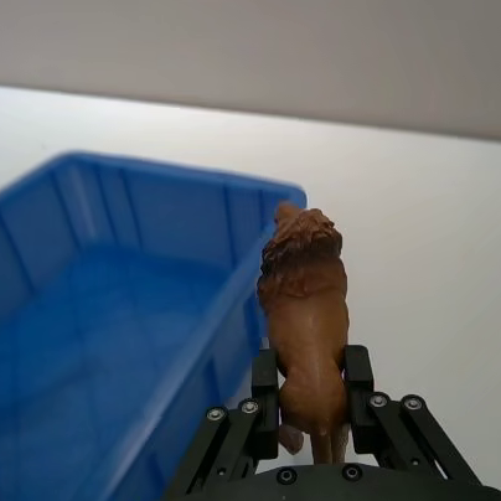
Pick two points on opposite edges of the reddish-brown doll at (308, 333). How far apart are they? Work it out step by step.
Physical span ≈ 2.8 cm
Endpoints: (268, 336), (347, 331)
Span in the image = √((347 - 268)² + (336 - 331)²) = 79 px
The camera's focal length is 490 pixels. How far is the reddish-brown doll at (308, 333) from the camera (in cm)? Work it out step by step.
Distance = focal length × physical span / span in the image = 490 × 2.8 / 79 = 17.4 cm
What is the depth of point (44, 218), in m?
0.31
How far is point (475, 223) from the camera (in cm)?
38.4
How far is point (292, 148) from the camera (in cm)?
48.4
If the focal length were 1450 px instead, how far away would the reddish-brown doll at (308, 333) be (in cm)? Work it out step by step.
Distance = focal length × physical span / span in the image = 1450 × 2.8 / 79 = 51.4 cm
